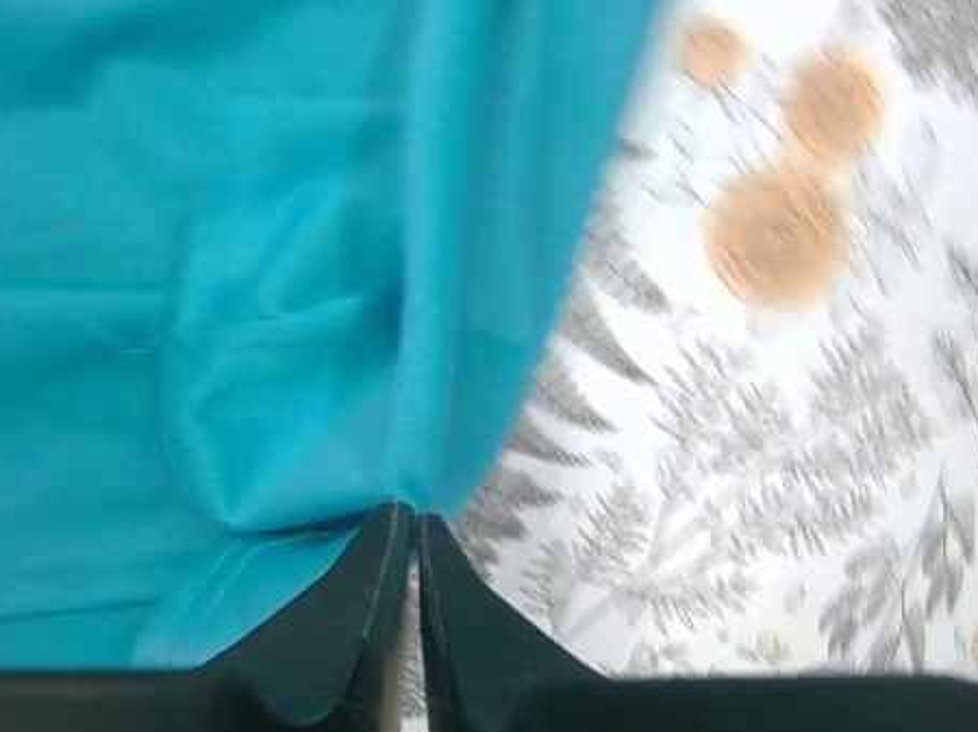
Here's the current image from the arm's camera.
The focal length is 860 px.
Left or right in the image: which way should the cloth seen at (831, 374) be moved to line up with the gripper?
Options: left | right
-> left
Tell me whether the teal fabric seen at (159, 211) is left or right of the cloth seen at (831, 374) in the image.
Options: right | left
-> left
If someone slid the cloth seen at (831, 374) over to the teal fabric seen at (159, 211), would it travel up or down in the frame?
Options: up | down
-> up
